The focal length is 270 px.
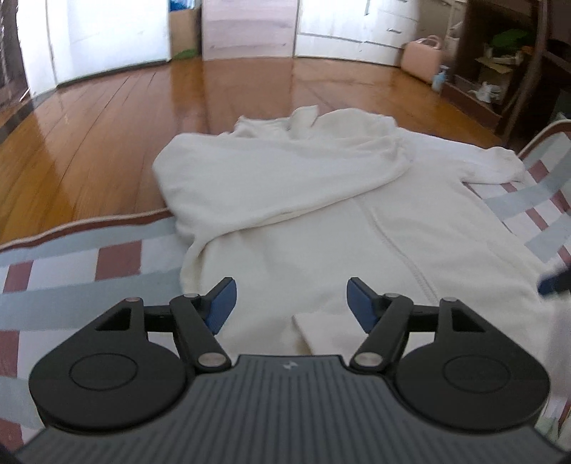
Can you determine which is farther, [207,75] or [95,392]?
[207,75]

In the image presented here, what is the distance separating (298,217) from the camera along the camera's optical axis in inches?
13.83

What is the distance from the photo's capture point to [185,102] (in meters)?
0.67

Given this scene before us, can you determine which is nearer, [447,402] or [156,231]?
[447,402]

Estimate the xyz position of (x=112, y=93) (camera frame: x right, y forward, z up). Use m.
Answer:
(-0.698, 0.767, 0.548)

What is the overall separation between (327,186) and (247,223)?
13.8 centimetres

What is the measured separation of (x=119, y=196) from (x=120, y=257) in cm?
14.4

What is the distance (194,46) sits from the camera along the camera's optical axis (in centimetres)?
98.4

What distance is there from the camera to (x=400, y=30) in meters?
1.07

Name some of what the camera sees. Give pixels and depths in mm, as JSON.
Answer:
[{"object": "pink case", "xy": [423, 59], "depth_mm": 1037}, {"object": "glossy wooden floor", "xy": [142, 114], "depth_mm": 622}, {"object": "plaid bedcover", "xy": [71, 278], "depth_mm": 275}, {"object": "cream-white sweatshirt", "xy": [321, 221], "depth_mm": 353}]

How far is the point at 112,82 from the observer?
0.88m

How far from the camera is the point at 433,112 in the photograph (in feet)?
2.76

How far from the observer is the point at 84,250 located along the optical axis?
12.09 inches

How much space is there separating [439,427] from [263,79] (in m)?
1.02

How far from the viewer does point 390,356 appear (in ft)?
0.21

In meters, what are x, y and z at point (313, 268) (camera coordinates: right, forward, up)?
(0.026, 0.298, -0.039)

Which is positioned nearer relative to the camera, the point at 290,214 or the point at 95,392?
the point at 95,392

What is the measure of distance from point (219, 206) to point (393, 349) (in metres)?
0.29
